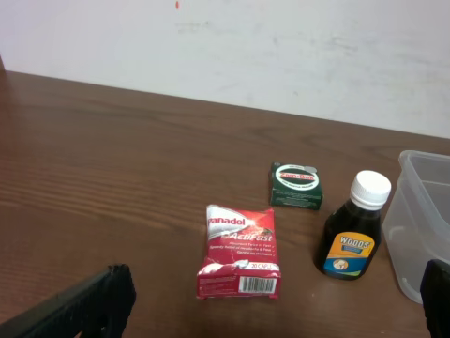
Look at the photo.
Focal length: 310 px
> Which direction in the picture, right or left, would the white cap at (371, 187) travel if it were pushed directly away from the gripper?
right
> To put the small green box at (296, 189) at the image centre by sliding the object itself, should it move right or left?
left
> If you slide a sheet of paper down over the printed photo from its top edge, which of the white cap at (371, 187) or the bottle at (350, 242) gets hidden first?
the white cap
